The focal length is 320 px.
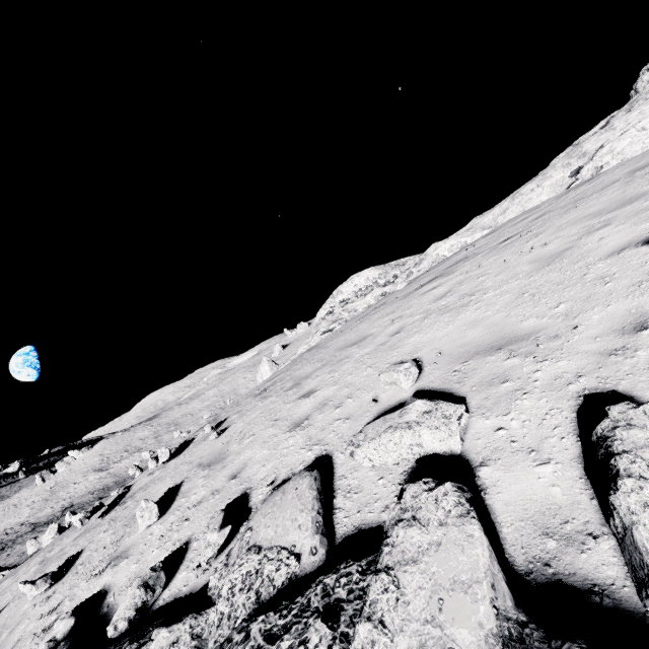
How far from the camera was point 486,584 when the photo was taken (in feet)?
5.95

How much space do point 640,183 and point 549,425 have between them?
6.39 metres

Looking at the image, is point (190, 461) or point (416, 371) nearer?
point (416, 371)

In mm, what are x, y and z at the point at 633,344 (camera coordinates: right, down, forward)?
(2918, 187, 3066)

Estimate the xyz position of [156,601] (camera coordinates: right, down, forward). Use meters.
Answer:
(-2.03, 3.36, 3.93)

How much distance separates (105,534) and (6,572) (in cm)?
2419

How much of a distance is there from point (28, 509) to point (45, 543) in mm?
48494

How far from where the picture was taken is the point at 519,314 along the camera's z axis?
470cm

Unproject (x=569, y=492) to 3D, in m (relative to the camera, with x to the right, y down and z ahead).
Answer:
(1.76, 1.20, 2.33)

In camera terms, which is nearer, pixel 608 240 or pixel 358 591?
pixel 358 591

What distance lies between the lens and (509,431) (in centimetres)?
304

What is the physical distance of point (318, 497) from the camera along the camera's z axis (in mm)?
3555

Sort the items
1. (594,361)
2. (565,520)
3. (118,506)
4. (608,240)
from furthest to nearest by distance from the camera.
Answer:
(118,506) → (608,240) → (594,361) → (565,520)

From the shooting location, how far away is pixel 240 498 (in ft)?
16.0

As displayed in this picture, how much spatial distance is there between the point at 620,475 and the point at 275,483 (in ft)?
12.9

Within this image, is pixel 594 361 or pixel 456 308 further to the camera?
pixel 456 308

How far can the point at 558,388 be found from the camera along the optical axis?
313 centimetres

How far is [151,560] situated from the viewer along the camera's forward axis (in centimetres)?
482

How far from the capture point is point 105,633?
397 centimetres

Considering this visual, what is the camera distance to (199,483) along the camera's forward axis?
6.22 meters

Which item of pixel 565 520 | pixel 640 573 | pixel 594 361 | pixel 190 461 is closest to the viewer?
pixel 640 573

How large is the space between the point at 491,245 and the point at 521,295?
4472 millimetres

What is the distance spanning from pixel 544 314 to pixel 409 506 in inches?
131
